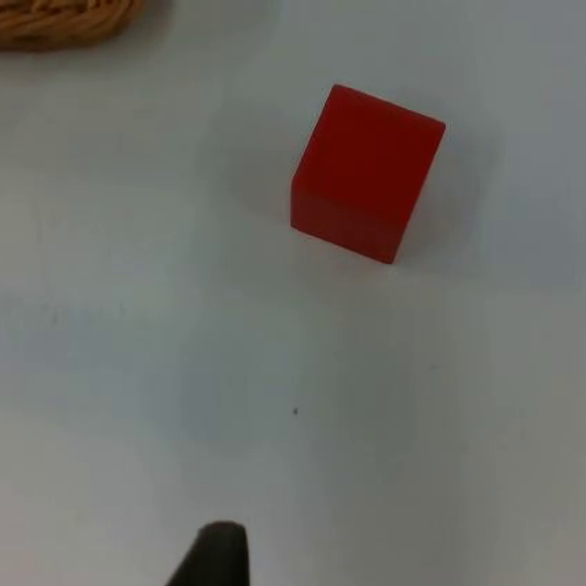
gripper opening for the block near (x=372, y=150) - 0.047 m
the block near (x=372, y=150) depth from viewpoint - 0.330 m
